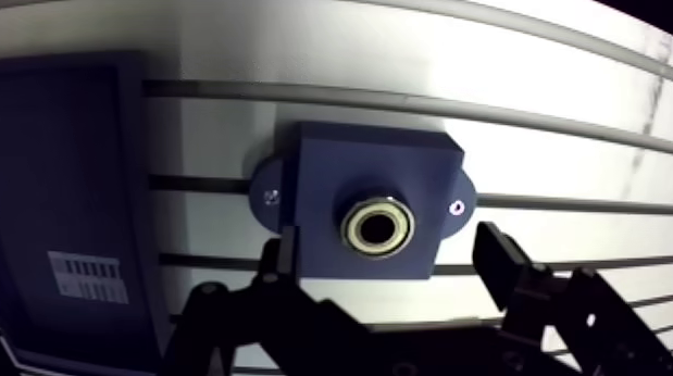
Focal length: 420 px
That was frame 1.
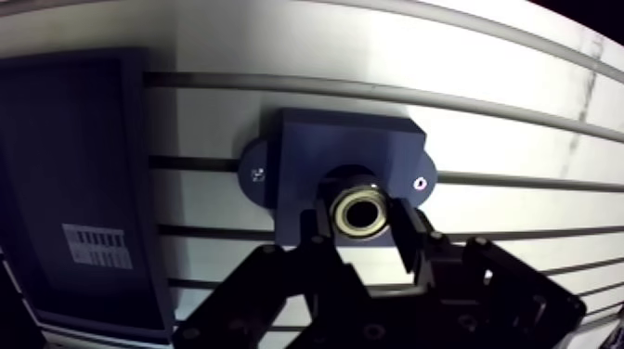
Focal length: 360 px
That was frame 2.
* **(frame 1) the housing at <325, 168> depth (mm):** 180
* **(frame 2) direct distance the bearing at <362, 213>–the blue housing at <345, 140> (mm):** 37
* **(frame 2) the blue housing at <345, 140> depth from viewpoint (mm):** 175
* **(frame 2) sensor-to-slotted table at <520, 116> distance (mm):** 207
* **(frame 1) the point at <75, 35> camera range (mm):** 160
